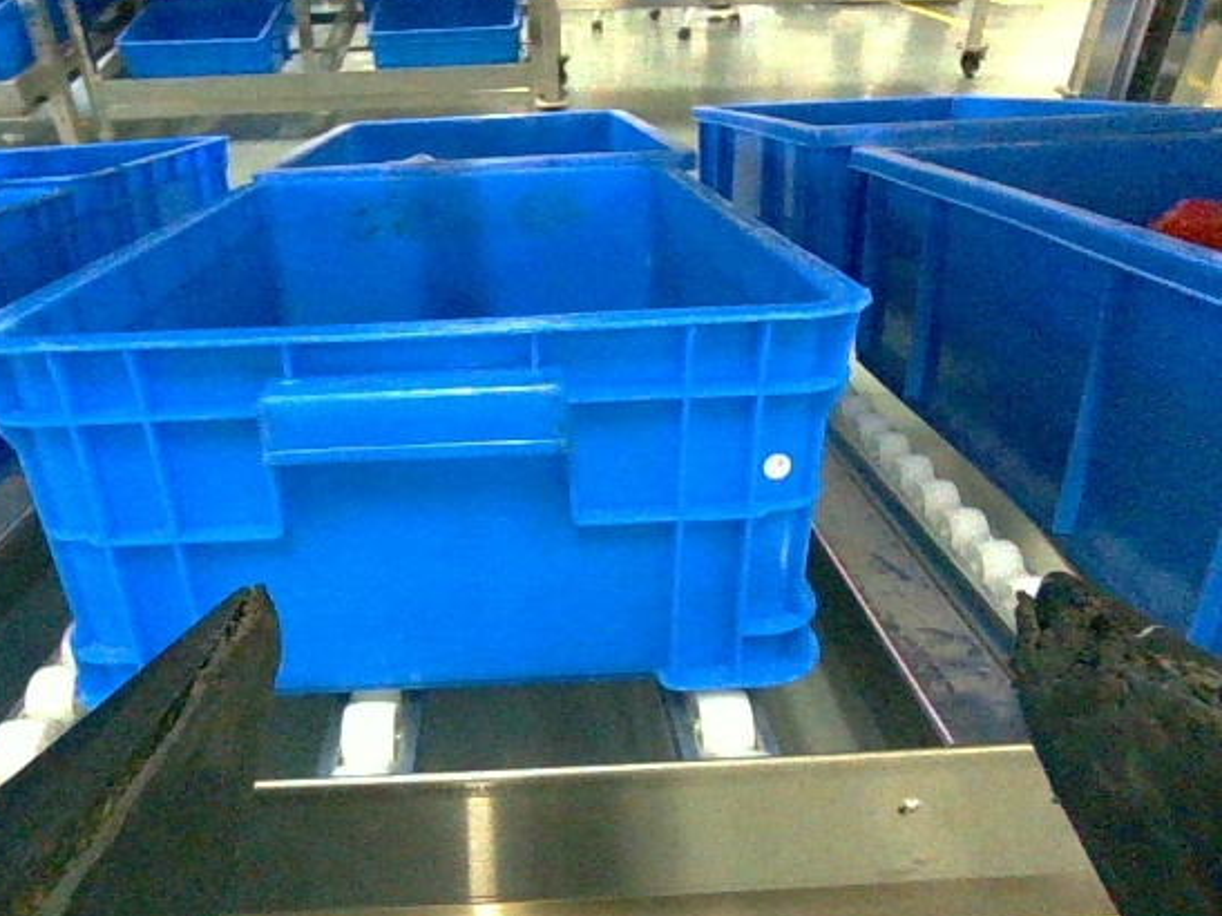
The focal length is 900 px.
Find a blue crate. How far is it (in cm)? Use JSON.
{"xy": [499, 416], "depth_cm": 29.0}
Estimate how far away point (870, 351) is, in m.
0.72
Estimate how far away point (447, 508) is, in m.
0.32
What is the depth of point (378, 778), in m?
0.33
